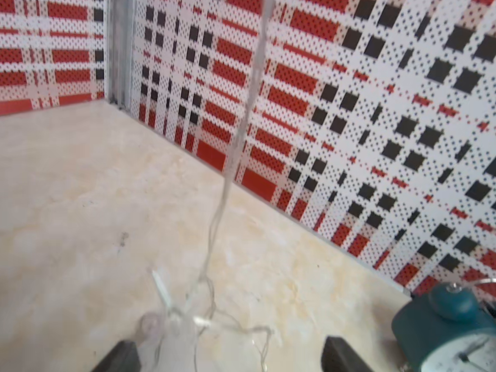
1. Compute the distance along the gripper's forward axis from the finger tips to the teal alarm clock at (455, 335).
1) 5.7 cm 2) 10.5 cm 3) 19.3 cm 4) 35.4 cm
2)
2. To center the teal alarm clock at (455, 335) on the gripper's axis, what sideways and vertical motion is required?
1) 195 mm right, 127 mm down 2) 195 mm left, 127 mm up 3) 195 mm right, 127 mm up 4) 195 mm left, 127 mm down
1)
